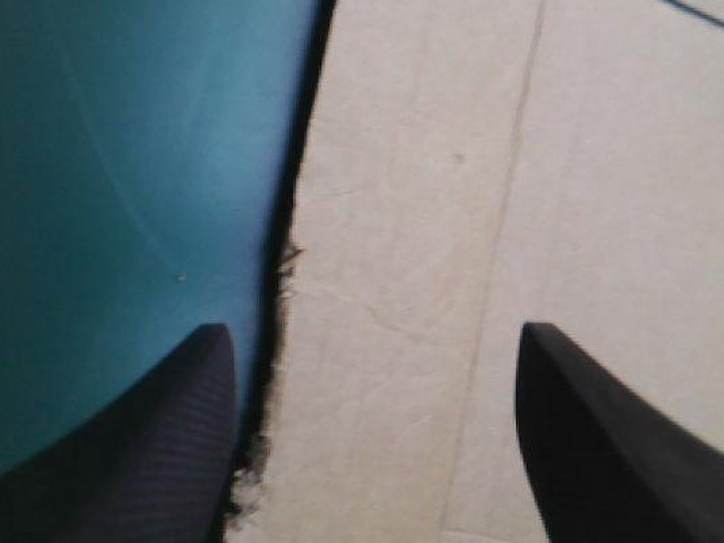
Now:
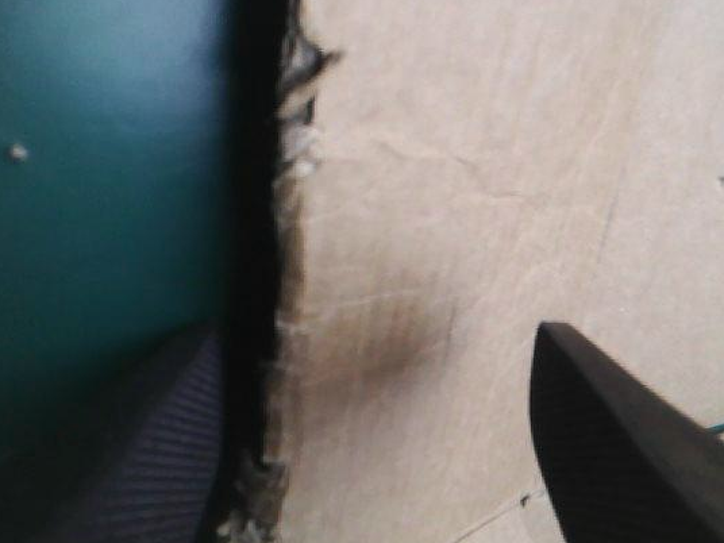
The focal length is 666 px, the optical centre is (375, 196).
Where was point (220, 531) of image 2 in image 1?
[236, 474]
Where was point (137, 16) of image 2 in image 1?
[243, 227]
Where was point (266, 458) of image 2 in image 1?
[261, 433]
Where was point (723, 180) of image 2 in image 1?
hidden
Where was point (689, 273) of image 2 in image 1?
hidden
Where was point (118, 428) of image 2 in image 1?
on the gripper
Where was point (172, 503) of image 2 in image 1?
on the gripper
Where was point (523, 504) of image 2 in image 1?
out of view
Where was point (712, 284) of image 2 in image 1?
hidden
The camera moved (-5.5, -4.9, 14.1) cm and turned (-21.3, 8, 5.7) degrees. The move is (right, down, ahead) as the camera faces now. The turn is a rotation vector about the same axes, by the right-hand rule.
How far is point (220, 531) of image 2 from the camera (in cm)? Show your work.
Match in image 1: (236, 474)
Lens distortion: small
Corrected for the turn = (236, 474) rotated by (21.3, -8, -5.7) degrees = (166, 233)
Disparity in y = 233 - 531 = -298 px
Pixels from centre = 233 - 196 = 37 px
Depth = (focal length · move down - pixels from centre · move ahead) / disparity = (666 · (-4.9) - 37 · 14.1) / (-298) = (-3263.4 - 521.7) / (-298) = -3785.1 / (-298) = 12.7 cm
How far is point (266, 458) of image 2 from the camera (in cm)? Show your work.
Match in image 1: (261, 433)
Lens distortion: small
Corrected for the turn = (261, 433) rotated by (21.3, -8, -5.7) degrees = (183, 194)
Disparity in y = 194 - 458 = -264 px
Pixels from centre = 194 - 196 = -2 px
Depth = (focal length · move down - pixels from centre · move ahead) / disparity = (666 · (-4.9) - (-2) · 14.1) / (-264) = (-3263.4 - (-28.2)) / (-264) = -3235.2 / (-264) = 12.3 cm
